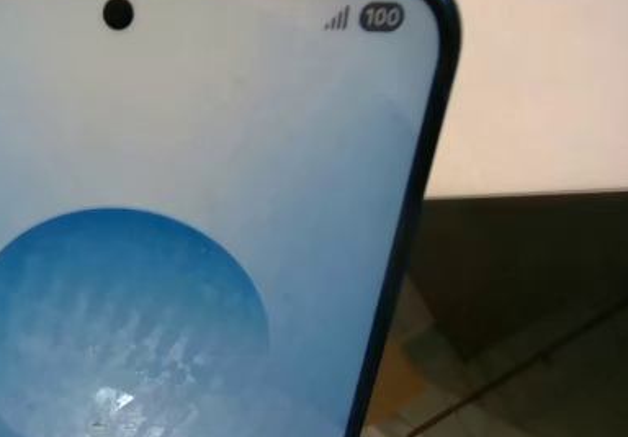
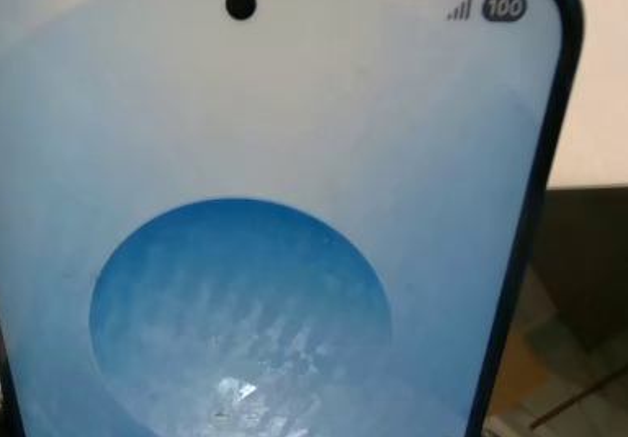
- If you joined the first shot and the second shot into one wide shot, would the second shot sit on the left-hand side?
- Yes.
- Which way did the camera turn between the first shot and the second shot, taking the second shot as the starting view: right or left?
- Right.
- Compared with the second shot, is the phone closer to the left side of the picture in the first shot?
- Yes.
